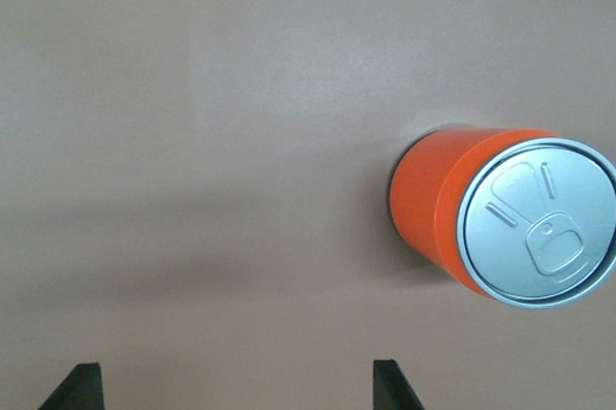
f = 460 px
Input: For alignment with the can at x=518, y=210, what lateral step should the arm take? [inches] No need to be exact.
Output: right 10 inches
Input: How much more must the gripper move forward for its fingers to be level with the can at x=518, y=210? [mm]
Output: 263 millimeters
